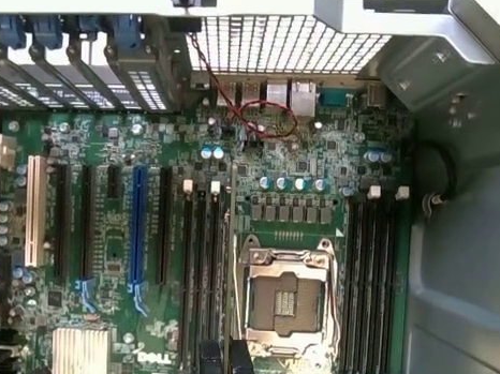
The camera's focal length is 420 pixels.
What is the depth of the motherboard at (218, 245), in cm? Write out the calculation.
True span: about 31.7 cm
Edge pixels: (0, 250), (404, 241)
Apparent span = sqrt((404 - 0)^2 + (250 - 241)^2) = 404 px
Distance from the camera = focal length * true span / apparent span = 420 * 31.7 / 404 = 33.0 cm
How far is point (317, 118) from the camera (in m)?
0.32
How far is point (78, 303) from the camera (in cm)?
33.9
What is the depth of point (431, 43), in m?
0.20
